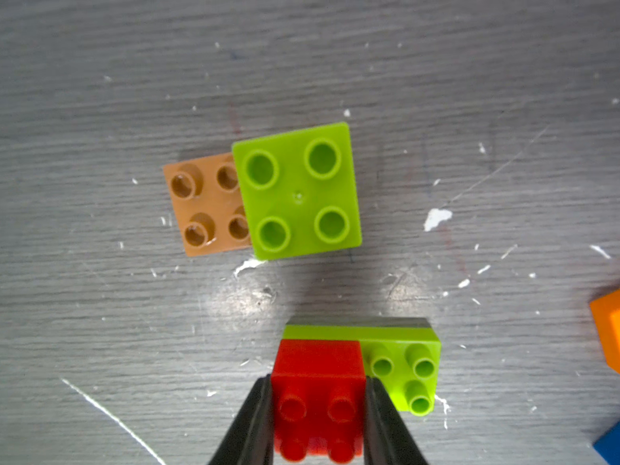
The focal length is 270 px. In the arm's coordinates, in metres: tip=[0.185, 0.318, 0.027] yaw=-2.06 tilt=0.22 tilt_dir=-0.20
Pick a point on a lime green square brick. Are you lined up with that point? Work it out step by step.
Lime green square brick: pixel (297, 191)
Going straight down, the gripper lands at: (329, 390)
Gap right in the image ≈ -0.008 m
Gap up in the image ≈ 0.067 m
Image right, in the arm's axes = (cos(yaw), sin(yaw)) = (cos(-2.06), sin(-2.06)) = (-0.470, -0.883)
Image up, in the arm's axes = (-sin(yaw), cos(yaw)) = (0.883, -0.470)
Move = gap right · image right + gap up · image up = -0.008 · (-0.470, -0.883) + 0.067 · (0.883, -0.470) = (0.063, -0.024) m
New position = tip + move = (0.185, 0.318) + (0.063, -0.024) = (0.248, 0.294) m
Distance to move = √(0.063² + (-0.024)²) = 0.067 m
Lined up (within 0.02 m)? 0.067 ≥ 0.02, so no
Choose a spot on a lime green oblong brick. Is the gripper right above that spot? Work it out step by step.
Lime green oblong brick: pixel (404, 361)
Going straight down, the gripper lands at: (329, 390)
Gap right in the image ≈ 0.028 m
Gap up in the image ≈ 0.006 m
Image right, in the arm's axes = (cos(yaw), sin(yaw)) = (cos(-2.06), sin(-2.06)) = (-0.470, -0.883)
Image up, in the arm's axes = (-sin(yaw), cos(yaw)) = (0.883, -0.470)
Move = gap right · image right + gap up · image up = 0.028 · (-0.470, -0.883) + 0.006 · (0.883, -0.470) = (-0.008, -0.028) m
New position = tip + move = (0.185, 0.318) + (-0.008, -0.028) = (0.177, 0.290) m
Distance to move = √((-0.008)² + (-0.028)²) = 0.029 m
Lined up (within 0.02 m)? 0.029 ≥ 0.02, so no
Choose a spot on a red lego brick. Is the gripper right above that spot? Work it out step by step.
Red lego brick: pixel (318, 370)
Going straight down, the gripper lands at: (329, 390)
Gap right in the image ≈ -0.003 m
Gap up in the image ≈ 0.012 m
Image right, in the arm's axes = (cos(yaw), sin(yaw)) = (cos(-2.06), sin(-2.06)) = (-0.470, -0.883)
Image up, in the arm's axes = (-sin(yaw), cos(yaw)) = (0.883, -0.470)
Move = gap right · image right + gap up · image up = -0.003 · (-0.470, -0.883) + 0.012 · (0.883, -0.470) = (0.012, -0.003) m
New position = tip + move = (0.185, 0.318) + (0.012, -0.003) = (0.197, 0.315) m
Distance to move = √(0.012² + (-0.003)²) = 0.012 m
Lined up (within 0.02 m)? 0.012 < 0.02, so yes
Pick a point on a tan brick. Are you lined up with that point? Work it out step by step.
Tan brick: pixel (204, 206)
Going straight down, the gripper lands at: (329, 390)
Gap right in the image ≈ -0.044 m
Gap up in the image ≈ 0.061 m
Image right, in the arm's axes = (cos(yaw), sin(yaw)) = (cos(-2.06), sin(-2.06)) = (-0.470, -0.883)
Image up, in the arm's axes = (-sin(yaw), cos(yaw)) = (0.883, -0.470)
Move = gap right · image right + gap up · image up = -0.044 · (-0.470, -0.883) + 0.061 · (0.883, -0.470) = (0.075, 0.010) m
New position = tip + move = (0.185, 0.318) + (0.075, 0.010) = (0.260, 0.328) m
Distance to move = √(0.075² + 0.010²) = 0.076 m
Lined up (within 0.02 m)? 0.076 ≥ 0.02, so no
